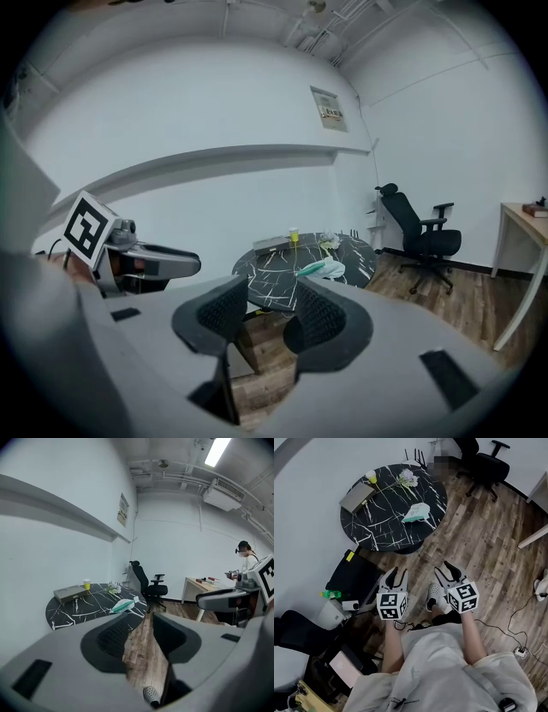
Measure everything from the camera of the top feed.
Measure the pouch at (321,269) to the point at (234,147), straight line. Measure in centimetres. 90 cm
What's the distance from my viewpoint to the pouch at (321,269)? Measure in centimetres. 42 cm
the depth at the point at (309,235)? Measure in centimetres. 102 cm
how far away is the point at (262,250) from the camera in this shot
Measure in centimetres. 82 cm
in the picture how much farther away the point at (308,209) is than the point at (306,275)
Measure in centimetres. 78 cm
